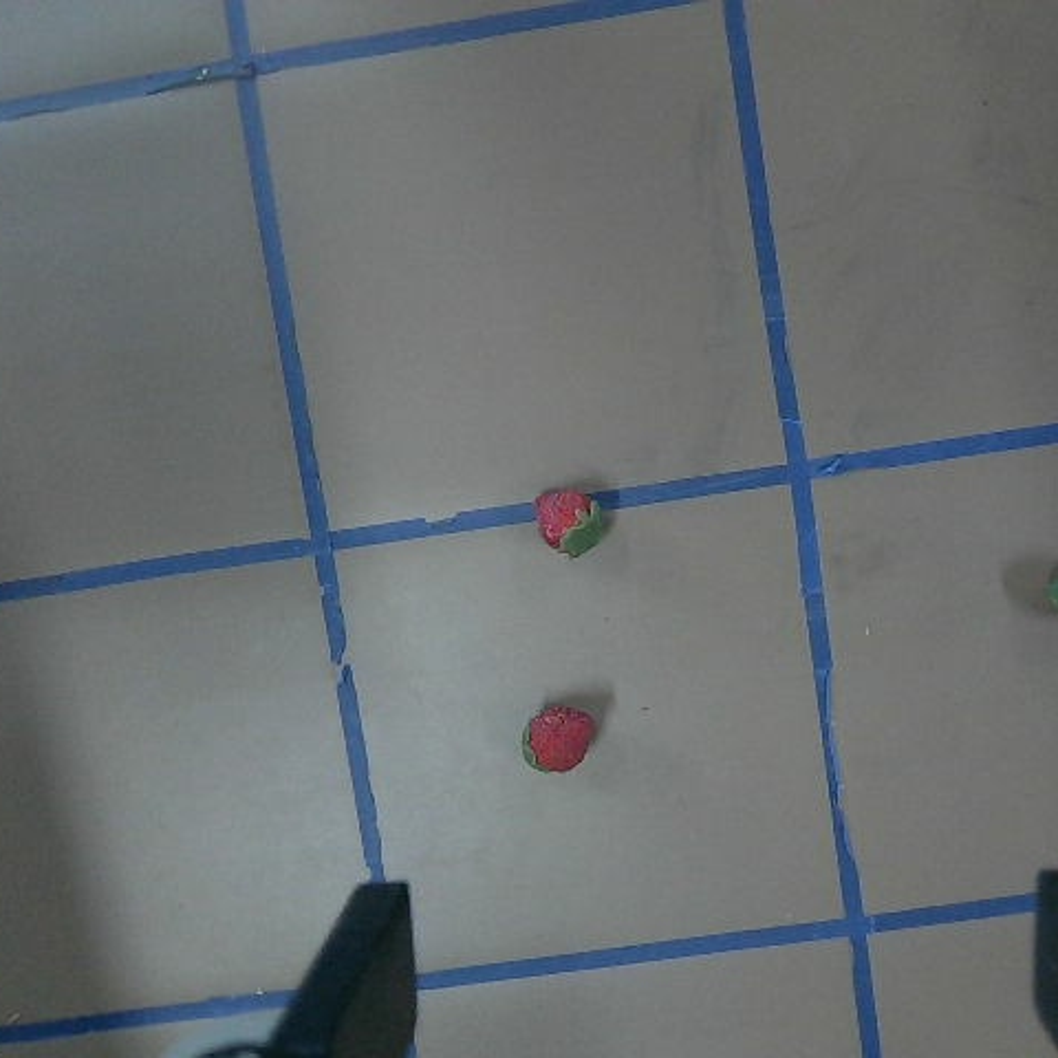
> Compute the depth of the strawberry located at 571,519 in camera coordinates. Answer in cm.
49.0
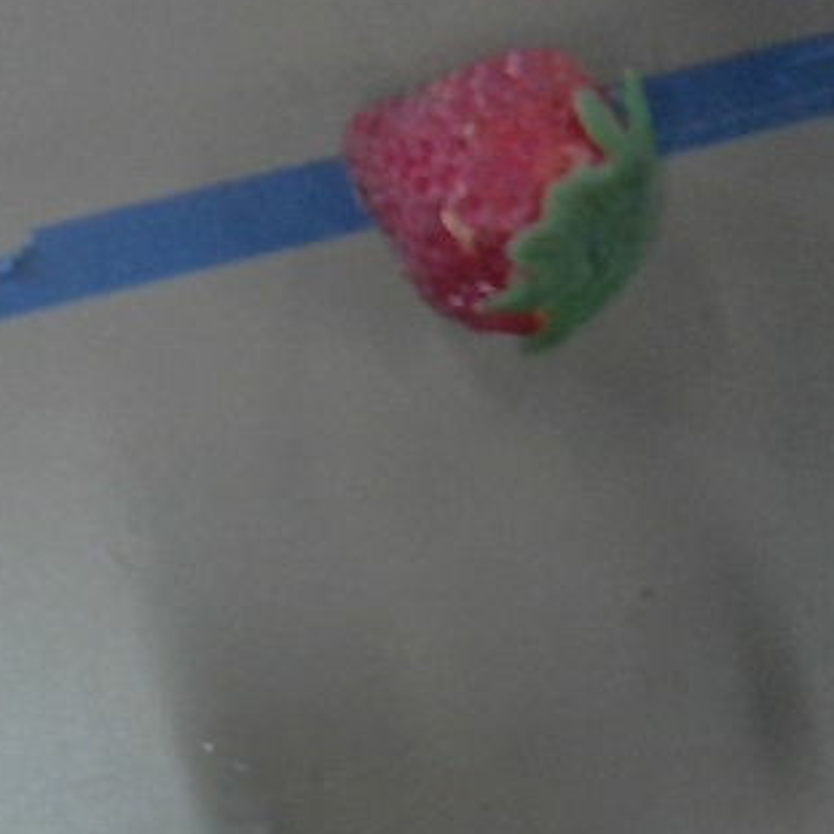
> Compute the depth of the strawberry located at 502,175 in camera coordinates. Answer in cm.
13.2
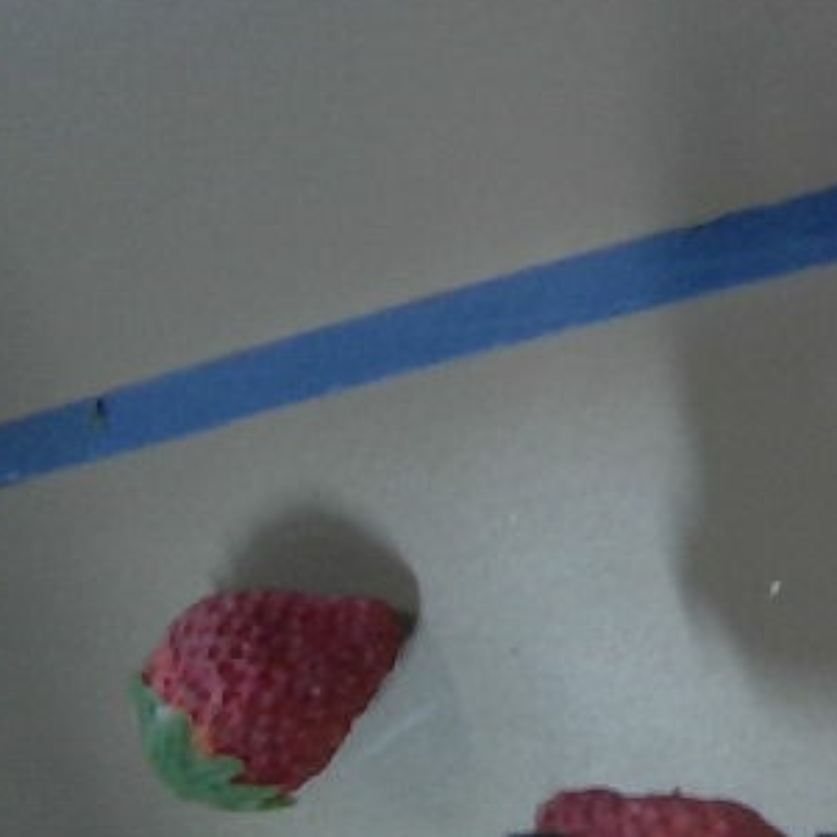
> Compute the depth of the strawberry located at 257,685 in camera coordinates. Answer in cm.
18.1
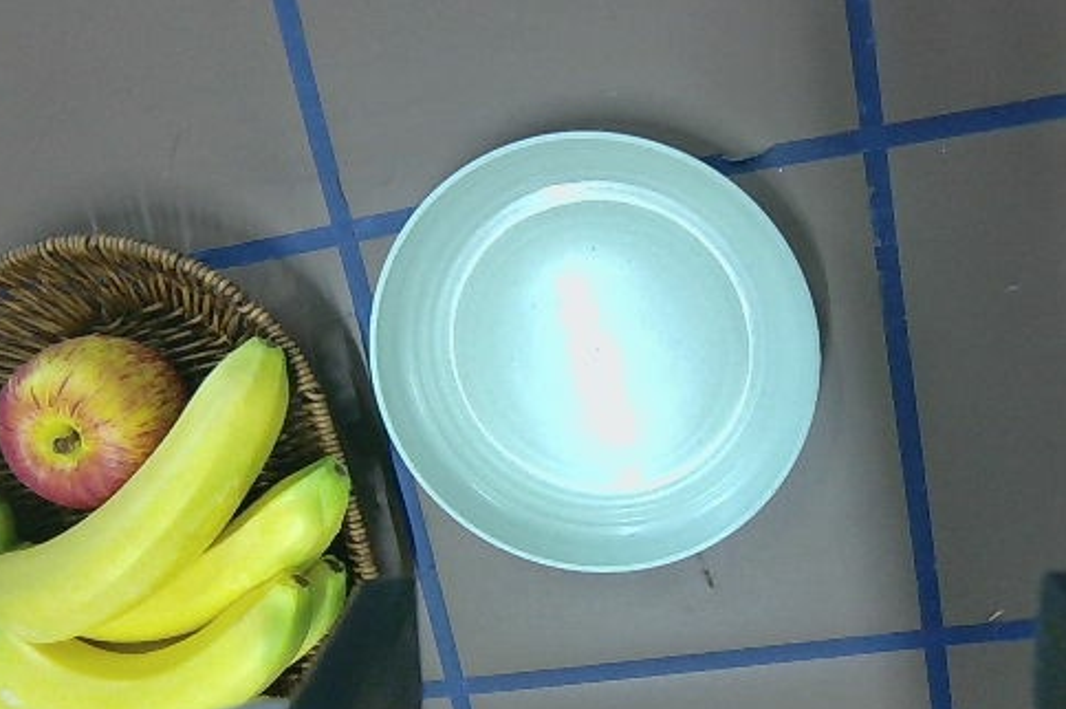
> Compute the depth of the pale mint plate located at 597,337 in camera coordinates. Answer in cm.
45.9
